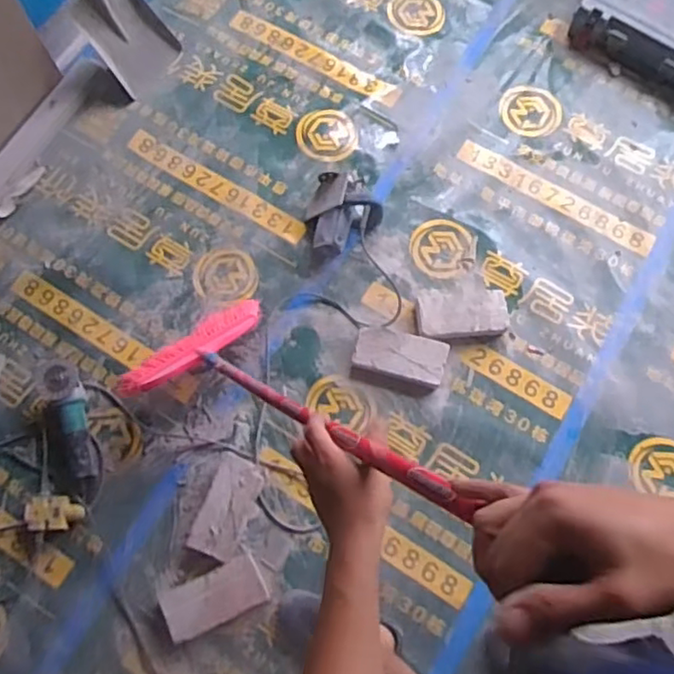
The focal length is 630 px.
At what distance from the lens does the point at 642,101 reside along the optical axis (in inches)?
68.76

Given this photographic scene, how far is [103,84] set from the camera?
168.9 cm

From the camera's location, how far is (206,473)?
145.1 centimetres

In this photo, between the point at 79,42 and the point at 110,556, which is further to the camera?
the point at 79,42

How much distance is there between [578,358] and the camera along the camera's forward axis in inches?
60.86

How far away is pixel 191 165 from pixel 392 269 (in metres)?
0.614

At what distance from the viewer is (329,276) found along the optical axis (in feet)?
5.225

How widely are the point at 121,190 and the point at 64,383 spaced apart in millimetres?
548

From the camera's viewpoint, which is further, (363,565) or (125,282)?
(125,282)

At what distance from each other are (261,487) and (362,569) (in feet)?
2.939

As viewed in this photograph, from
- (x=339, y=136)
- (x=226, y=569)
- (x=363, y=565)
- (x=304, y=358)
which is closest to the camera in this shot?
(x=363, y=565)

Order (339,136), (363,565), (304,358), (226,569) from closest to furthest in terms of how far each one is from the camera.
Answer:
(363,565)
(226,569)
(304,358)
(339,136)

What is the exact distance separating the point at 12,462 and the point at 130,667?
0.524 m

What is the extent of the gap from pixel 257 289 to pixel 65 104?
2.452ft

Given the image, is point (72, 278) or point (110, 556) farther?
point (72, 278)

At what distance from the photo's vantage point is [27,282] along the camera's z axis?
1552 mm

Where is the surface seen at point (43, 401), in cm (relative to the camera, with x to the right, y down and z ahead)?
(-69.6, 15.2, 146.0)

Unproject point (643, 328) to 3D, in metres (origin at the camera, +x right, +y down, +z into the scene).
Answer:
(0.742, -0.023, 1.569)

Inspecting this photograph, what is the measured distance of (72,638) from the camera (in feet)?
4.359

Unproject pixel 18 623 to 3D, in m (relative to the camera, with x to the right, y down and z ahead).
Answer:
(-0.681, 0.611, 1.322)

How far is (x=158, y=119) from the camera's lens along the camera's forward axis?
5.593ft

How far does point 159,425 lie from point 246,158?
29.35 inches

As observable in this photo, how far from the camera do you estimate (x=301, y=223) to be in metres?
1.639
